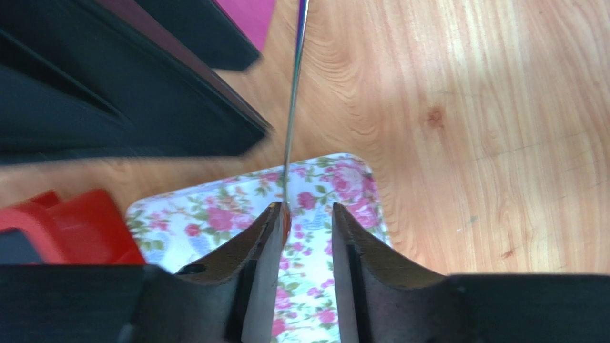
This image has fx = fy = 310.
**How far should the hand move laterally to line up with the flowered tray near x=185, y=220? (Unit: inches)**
Close to 4.4 inches left.

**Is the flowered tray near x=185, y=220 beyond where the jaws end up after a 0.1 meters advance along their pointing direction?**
No

